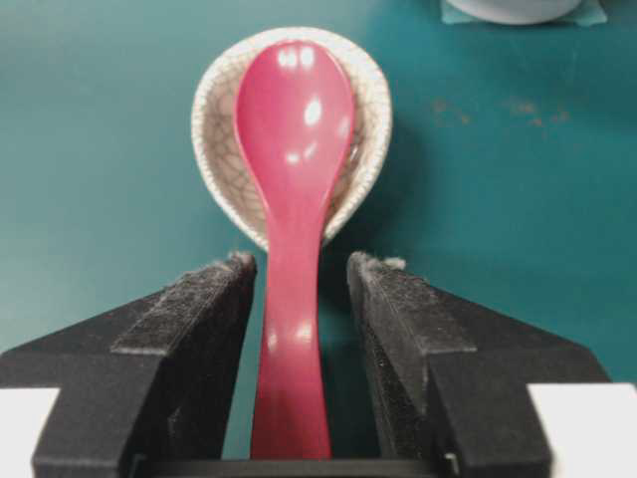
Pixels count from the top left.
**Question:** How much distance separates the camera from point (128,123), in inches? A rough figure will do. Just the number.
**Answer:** 9

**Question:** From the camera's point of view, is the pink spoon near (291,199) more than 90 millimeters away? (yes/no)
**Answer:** Yes

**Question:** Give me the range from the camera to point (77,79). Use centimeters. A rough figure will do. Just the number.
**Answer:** 25

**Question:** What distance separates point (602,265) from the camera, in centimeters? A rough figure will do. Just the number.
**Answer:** 20

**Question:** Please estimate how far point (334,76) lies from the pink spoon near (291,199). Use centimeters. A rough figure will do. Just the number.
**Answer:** 5

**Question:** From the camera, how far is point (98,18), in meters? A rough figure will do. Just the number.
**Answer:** 0.27

